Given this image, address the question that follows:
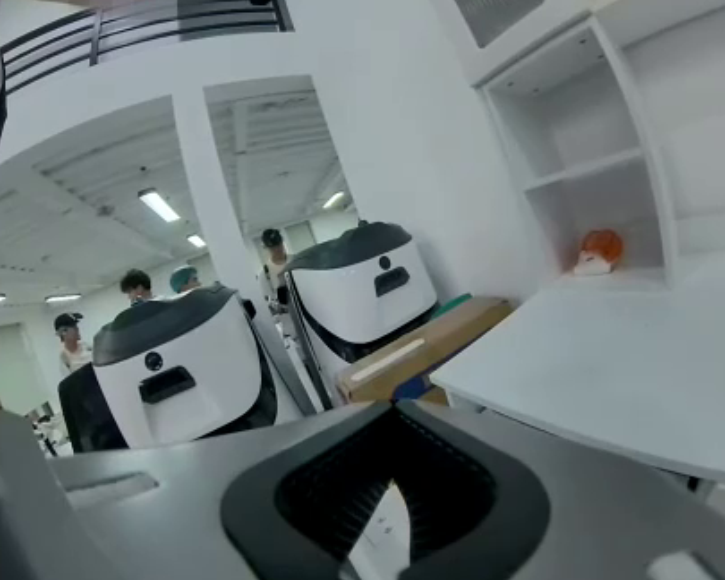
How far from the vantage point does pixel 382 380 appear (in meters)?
0.675

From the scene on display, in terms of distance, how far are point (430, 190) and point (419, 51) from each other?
1.829ft

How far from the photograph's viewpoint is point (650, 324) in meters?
0.258

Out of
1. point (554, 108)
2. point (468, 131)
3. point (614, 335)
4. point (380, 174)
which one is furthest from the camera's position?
point (380, 174)

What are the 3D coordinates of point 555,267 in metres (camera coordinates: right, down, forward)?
(0.458, -0.050, 0.546)

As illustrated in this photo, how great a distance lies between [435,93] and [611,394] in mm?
1035

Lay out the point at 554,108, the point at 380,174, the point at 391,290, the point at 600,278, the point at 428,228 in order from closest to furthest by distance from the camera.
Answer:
the point at 600,278, the point at 554,108, the point at 391,290, the point at 428,228, the point at 380,174

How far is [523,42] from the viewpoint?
328 millimetres

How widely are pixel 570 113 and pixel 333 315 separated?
0.964 metres

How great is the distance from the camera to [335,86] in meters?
1.410

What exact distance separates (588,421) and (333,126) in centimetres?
190.9

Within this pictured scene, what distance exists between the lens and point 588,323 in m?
0.347

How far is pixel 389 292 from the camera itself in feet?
3.287

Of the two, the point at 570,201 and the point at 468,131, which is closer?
the point at 570,201

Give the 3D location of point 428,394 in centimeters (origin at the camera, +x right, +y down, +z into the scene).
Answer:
(17.8, 29.2, 71.2)

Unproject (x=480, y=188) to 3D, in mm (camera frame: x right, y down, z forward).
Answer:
(399, -348, 832)

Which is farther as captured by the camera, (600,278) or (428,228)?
(428,228)

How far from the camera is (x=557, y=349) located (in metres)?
0.328

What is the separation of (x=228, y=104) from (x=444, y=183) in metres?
1.834

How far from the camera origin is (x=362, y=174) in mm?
1524

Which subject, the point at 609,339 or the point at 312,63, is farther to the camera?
the point at 312,63

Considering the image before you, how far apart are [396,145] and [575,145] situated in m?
0.801

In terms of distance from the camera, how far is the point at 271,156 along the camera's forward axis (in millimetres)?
3093
